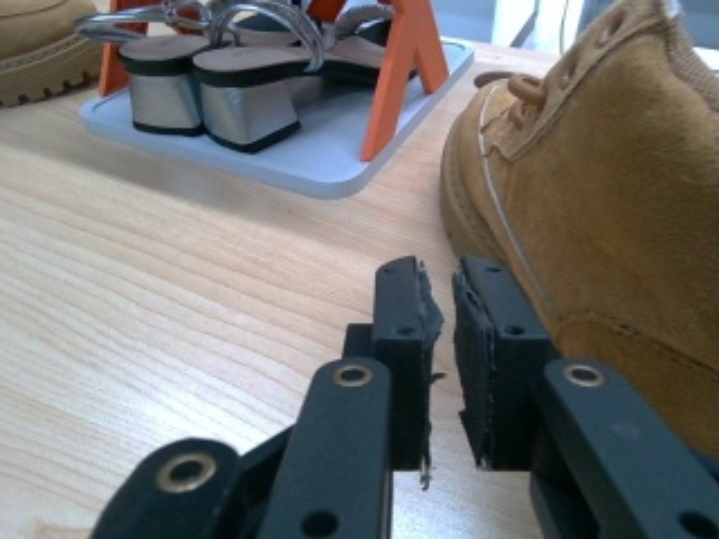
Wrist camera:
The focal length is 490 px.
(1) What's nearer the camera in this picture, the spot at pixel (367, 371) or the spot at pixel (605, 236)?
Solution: the spot at pixel (367, 371)
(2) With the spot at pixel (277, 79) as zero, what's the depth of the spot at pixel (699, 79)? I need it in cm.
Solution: -23.1 centimetres
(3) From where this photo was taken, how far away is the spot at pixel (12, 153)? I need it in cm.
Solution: 36.5 centimetres
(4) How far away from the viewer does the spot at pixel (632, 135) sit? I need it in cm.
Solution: 9.4 centimetres
